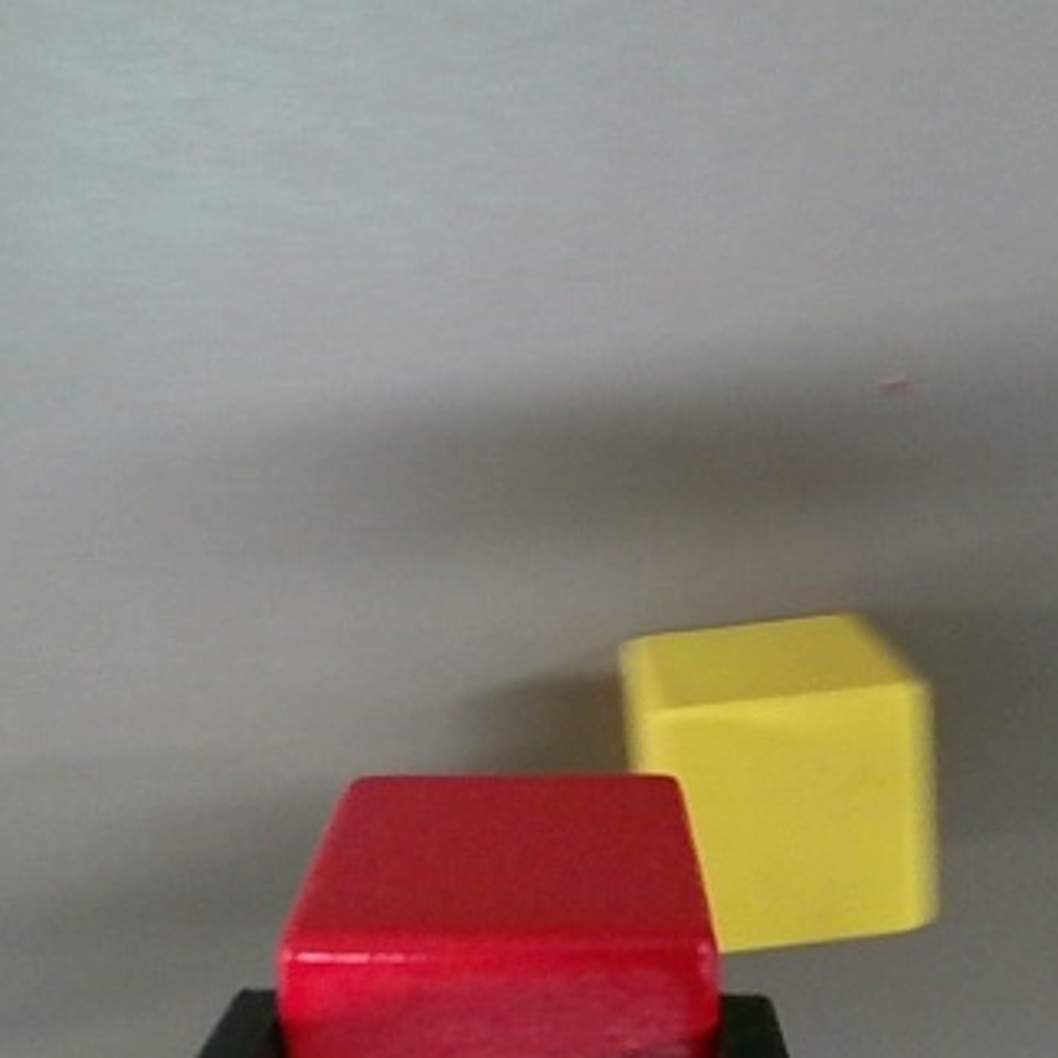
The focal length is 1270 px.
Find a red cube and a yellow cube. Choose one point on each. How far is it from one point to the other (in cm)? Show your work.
Red cube: pixel (499, 1043), depth: about 14.5 cm
Yellow cube: pixel (784, 781), depth: about 22.4 cm
Gap in the image plane: about 4.9 cm
Depth gap = 22.4 - 14.5 = 7.9 cm
Distance = sqrt(gap in the image plane^2 + depth gap^2) = sqrt(4.9^2 + 7.9^2) = 9.3 cm
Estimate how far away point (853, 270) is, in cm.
24.8
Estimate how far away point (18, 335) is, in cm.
24.3
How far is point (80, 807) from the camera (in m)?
0.269
